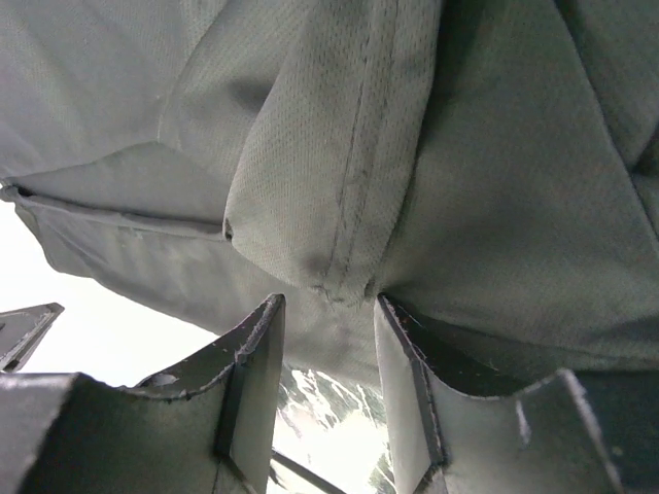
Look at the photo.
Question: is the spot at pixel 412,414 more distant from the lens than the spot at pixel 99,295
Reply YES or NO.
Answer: NO

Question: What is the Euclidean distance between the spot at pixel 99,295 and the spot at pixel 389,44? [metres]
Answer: 0.54 m

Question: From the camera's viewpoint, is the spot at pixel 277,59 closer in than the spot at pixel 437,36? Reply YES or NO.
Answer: NO

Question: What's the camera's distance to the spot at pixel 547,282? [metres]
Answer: 0.10 m

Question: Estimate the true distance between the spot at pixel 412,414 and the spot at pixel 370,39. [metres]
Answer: 0.08 m

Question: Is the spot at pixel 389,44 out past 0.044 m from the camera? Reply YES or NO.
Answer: YES

